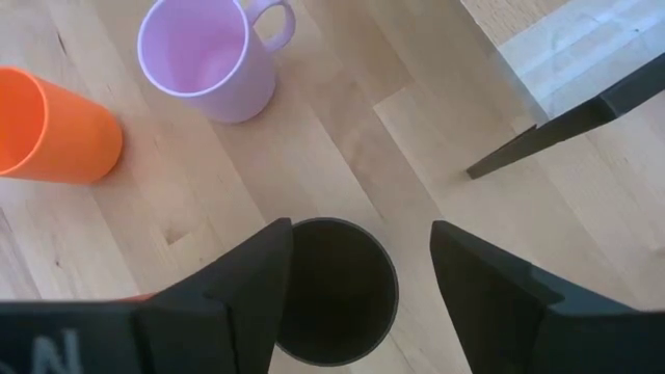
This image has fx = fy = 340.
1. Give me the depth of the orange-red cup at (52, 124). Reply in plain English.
Roughly 25.3 centimeters from the viewpoint.
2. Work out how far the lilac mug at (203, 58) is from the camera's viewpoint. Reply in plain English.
The lilac mug at (203, 58) sits about 31.2 centimeters away.
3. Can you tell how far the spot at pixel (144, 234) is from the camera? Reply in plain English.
About 32.5 centimeters from the camera.
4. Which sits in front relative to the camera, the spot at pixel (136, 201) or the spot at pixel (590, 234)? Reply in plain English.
Going with the spot at pixel (590, 234).
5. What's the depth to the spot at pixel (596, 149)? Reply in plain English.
I'd say 28.5 centimeters.
